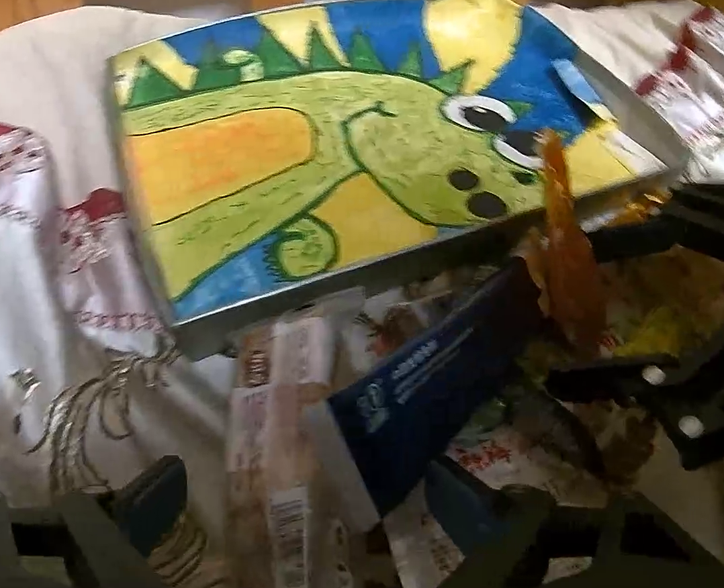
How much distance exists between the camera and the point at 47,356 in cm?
15.8

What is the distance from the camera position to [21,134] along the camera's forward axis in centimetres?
22.0

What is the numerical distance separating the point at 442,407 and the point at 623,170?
248 millimetres

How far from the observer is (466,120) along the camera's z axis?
32.3 cm

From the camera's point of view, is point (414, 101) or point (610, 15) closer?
point (414, 101)

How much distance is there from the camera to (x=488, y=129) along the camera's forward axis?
0.319 m

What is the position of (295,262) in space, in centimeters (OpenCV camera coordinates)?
(-3.3, -1.6, 24.6)

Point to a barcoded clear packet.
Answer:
(277, 450)

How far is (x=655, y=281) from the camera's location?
0.240 metres

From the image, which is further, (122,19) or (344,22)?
(344,22)

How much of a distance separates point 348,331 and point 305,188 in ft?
0.344

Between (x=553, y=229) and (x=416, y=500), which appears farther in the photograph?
(x=553, y=229)

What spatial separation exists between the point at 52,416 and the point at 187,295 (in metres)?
0.096

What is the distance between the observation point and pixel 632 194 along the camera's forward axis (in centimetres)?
27.2

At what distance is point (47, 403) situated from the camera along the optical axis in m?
0.148

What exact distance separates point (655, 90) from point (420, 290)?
322 mm

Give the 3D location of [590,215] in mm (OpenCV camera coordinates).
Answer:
(133, -48, 267)

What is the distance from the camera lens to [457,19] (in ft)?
1.276
